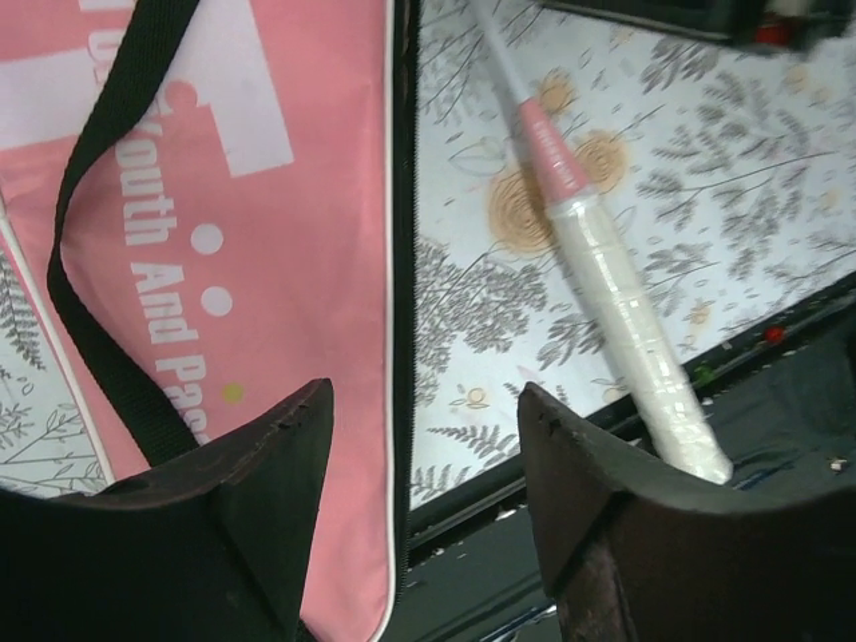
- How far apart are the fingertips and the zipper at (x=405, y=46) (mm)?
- 148 mm
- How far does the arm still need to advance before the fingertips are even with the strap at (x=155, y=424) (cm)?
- 2.2 cm
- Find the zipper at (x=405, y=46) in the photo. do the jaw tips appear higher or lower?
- lower
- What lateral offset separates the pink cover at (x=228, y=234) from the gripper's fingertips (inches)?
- 3.0 in to the left
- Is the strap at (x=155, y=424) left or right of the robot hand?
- left
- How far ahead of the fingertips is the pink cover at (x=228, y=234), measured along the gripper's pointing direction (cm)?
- 7.5 cm
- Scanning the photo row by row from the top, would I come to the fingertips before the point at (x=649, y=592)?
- yes
